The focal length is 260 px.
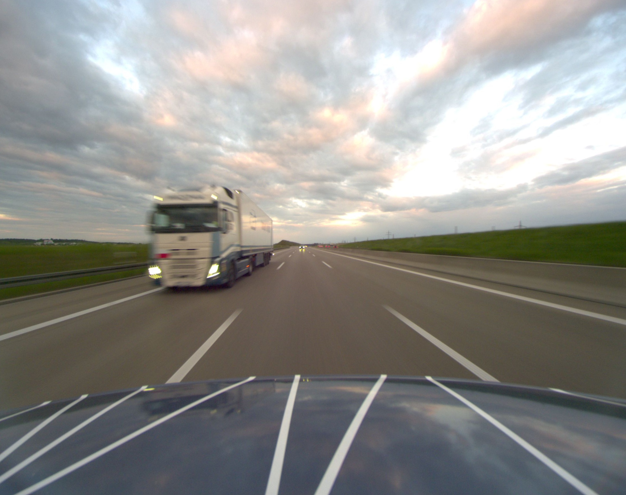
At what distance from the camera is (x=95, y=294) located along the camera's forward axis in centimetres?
905

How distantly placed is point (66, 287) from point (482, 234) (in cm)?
5654

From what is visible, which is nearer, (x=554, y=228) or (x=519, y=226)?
(x=554, y=228)

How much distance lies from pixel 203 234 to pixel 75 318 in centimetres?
385

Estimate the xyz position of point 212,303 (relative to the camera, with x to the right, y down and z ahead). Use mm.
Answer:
(-3019, 1659, 7412)

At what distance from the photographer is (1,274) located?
8.98m

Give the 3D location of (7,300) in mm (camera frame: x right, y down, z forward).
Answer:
(-9720, 1678, 7505)

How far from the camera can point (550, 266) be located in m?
9.19

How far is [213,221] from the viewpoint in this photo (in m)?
9.38

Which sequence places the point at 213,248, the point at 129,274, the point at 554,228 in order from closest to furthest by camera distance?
the point at 213,248, the point at 129,274, the point at 554,228

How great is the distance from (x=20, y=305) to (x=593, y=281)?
15.8m

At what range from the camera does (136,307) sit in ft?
22.9

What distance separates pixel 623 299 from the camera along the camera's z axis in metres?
5.93

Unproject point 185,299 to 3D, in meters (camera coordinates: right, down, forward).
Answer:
(-4.19, 1.70, 8.05)

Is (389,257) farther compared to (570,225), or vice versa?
(570,225)

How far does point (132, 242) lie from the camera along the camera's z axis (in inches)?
713

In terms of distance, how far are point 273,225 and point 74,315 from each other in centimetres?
1856

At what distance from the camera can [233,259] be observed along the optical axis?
384 inches

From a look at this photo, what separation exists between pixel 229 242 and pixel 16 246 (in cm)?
979

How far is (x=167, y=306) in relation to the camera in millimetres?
7163

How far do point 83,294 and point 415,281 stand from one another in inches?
519

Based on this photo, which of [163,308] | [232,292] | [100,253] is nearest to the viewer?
[163,308]

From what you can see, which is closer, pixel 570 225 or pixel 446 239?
pixel 570 225
